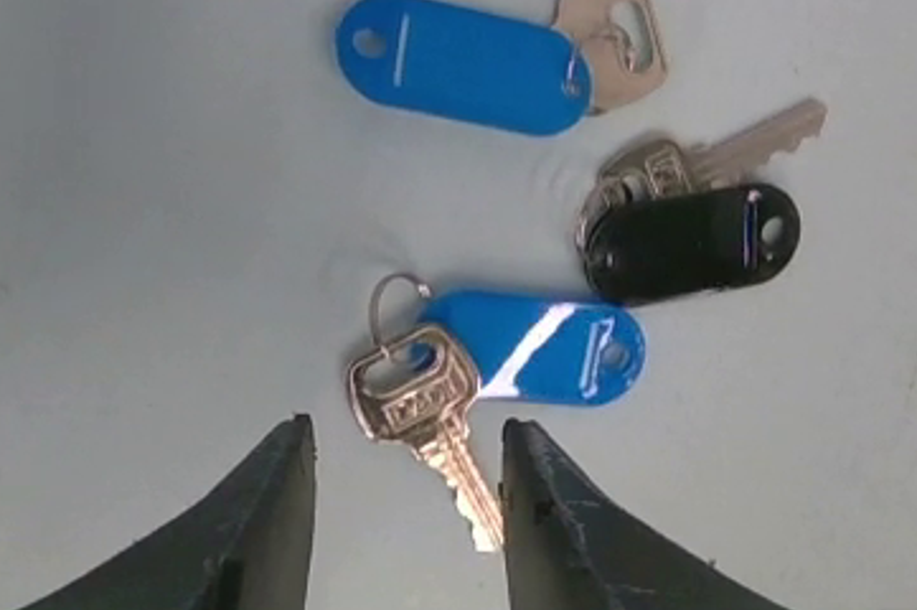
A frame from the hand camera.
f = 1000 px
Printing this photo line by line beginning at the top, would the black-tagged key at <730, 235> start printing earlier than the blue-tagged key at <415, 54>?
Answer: no
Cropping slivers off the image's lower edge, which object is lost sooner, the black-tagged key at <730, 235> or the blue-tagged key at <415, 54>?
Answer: the black-tagged key
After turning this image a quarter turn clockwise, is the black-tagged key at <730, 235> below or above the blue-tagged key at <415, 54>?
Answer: below
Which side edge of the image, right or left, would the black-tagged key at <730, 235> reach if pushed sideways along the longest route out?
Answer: left
